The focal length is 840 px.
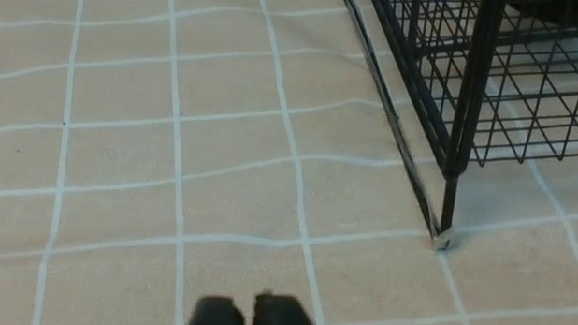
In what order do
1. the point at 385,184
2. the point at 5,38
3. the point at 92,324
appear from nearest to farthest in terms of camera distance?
1. the point at 92,324
2. the point at 385,184
3. the point at 5,38

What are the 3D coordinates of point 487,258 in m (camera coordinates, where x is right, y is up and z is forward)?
(0.072, -0.035, 0.313)

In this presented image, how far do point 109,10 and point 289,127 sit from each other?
0.425 feet

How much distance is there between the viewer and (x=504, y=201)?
1.097 feet

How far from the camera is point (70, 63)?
396 millimetres

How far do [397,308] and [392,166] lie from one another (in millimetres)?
72

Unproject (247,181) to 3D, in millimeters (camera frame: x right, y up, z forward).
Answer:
(-17, -8, 339)

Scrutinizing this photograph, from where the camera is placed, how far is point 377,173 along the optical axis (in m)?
0.344

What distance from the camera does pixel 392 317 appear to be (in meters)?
0.292

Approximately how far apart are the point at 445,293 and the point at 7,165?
0.182 metres

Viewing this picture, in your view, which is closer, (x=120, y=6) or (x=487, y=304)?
(x=487, y=304)

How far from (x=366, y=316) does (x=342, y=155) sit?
8.0 centimetres

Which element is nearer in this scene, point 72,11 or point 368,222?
point 368,222

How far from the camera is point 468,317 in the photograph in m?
0.293

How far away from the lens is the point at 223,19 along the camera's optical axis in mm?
425

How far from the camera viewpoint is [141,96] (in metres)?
0.378

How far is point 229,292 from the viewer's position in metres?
0.298

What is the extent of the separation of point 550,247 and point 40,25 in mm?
262

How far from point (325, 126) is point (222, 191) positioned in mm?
59

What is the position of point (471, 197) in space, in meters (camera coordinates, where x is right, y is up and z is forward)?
(0.071, -0.013, 0.335)

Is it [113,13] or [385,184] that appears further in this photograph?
[113,13]

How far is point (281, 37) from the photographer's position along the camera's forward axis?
414mm

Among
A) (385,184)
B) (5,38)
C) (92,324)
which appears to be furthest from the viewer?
(5,38)
